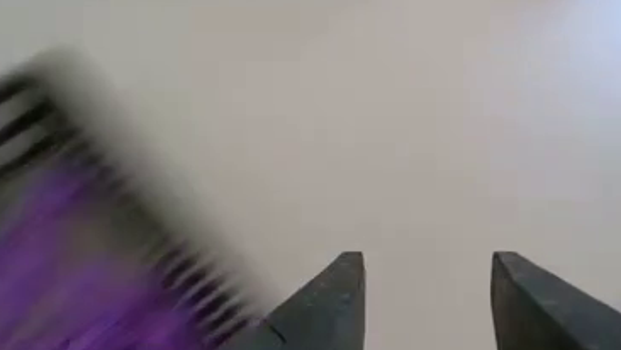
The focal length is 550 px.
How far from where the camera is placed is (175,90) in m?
0.262

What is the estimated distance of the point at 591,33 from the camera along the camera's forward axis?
371mm

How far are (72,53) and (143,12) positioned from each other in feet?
0.127

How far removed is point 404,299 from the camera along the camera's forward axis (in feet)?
0.883

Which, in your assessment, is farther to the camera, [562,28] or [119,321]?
[562,28]

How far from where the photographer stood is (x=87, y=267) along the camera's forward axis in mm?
222

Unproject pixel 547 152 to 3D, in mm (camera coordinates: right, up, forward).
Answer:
(147, 14, 329)

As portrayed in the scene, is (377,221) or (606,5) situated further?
(606,5)

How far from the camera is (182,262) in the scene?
23.6 centimetres

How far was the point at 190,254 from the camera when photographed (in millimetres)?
241

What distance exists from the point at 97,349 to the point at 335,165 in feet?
0.439

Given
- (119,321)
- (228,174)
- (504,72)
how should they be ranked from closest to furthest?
(119,321) < (228,174) < (504,72)

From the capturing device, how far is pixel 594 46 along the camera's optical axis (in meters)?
0.368

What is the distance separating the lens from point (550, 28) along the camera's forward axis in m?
0.359

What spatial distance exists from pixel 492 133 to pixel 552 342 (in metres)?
0.264

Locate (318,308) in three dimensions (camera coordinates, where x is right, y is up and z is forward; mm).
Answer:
(1, -19, 78)

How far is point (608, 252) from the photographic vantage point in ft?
1.055

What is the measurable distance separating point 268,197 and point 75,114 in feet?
0.295

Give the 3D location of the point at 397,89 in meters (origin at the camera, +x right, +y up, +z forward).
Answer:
(0.049, 0.048, 0.306)

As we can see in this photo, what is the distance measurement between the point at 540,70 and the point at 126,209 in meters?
0.264

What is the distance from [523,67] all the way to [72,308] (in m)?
0.285

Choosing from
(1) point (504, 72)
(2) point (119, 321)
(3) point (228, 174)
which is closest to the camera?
(2) point (119, 321)

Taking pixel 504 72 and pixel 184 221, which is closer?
pixel 184 221
